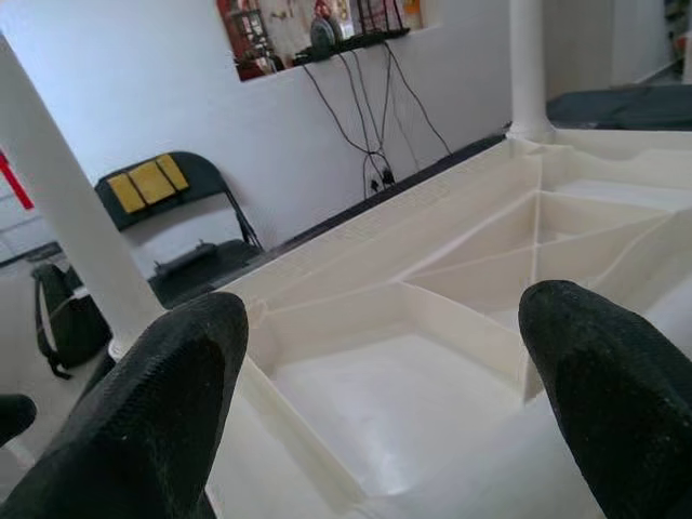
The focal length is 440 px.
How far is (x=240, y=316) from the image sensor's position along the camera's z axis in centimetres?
9.6

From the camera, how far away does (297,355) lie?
0.913 ft

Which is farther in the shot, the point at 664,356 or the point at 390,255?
the point at 390,255

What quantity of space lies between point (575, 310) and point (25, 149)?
28.7 cm

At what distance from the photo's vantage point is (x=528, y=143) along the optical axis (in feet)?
1.532

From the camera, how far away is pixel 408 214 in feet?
1.304

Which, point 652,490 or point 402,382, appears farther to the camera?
point 402,382

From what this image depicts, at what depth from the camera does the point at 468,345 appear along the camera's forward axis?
0.239 m

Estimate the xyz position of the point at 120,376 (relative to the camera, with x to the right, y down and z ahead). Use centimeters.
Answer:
(-3.2, 1.8, 6.3)

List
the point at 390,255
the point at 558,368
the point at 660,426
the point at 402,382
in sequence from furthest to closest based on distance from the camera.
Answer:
the point at 390,255 > the point at 402,382 > the point at 558,368 > the point at 660,426

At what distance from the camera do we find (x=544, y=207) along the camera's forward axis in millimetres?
342

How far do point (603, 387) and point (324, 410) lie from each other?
17.9cm

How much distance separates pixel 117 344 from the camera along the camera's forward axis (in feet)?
0.974

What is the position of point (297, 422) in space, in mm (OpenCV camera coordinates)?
(-22, 80, 207)

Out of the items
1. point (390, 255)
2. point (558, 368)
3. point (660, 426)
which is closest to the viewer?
point (660, 426)

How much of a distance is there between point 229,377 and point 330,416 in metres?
0.150

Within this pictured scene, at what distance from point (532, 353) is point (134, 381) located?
0.259 ft

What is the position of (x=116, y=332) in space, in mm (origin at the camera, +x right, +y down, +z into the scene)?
(-152, 53, 293)

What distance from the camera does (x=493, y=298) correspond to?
0.268 metres

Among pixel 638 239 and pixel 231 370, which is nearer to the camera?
pixel 231 370

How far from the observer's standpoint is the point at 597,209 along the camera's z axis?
1.022 ft

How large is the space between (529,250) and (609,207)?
3.29 inches

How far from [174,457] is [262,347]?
0.717 feet
